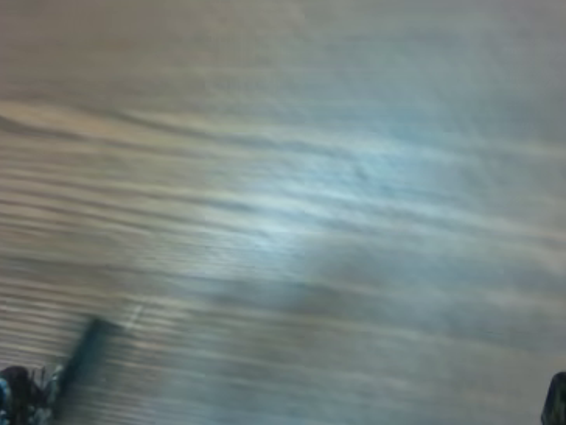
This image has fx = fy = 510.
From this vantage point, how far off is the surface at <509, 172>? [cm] 22.0
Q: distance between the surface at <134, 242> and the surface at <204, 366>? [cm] 6.5
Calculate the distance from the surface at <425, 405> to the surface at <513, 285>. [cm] 6.5
